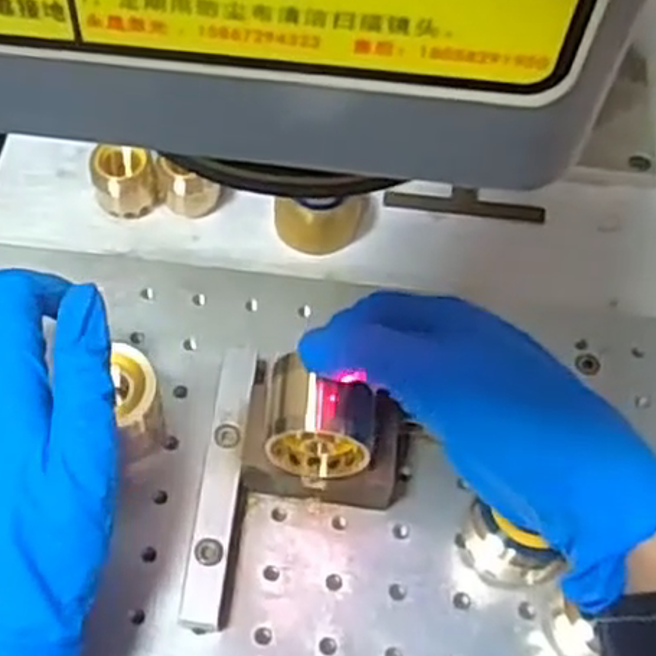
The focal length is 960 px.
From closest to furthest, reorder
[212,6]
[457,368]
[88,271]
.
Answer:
[212,6] → [457,368] → [88,271]

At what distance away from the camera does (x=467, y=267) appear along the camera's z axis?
1.558 feet

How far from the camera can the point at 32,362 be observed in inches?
12.72

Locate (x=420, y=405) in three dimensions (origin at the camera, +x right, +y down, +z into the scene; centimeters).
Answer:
(3.0, 2.6, 32.6)

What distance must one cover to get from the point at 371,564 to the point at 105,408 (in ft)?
0.43

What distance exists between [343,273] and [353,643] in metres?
0.18

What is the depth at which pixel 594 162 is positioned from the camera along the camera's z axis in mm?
506

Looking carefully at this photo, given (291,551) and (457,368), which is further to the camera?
(291,551)

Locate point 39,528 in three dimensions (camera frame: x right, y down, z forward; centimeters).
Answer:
(-9.3, 6.5, 30.1)

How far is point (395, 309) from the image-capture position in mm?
361

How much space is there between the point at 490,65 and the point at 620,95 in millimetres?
433

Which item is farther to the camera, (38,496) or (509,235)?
(509,235)

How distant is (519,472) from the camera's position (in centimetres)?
31.4

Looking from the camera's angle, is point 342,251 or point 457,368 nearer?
point 457,368

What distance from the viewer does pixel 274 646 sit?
364 mm

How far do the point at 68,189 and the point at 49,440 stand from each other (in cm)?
20.1

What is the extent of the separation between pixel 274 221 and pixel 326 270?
1.48 inches

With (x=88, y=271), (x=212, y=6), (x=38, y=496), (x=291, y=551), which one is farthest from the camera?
(x=88, y=271)

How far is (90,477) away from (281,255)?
0.19 m

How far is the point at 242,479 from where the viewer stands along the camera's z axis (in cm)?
38.5

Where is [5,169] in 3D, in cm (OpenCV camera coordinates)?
(-16.6, -8.2, 47.7)

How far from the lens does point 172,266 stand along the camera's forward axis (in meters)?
0.46

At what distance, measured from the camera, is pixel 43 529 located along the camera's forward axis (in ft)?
0.99
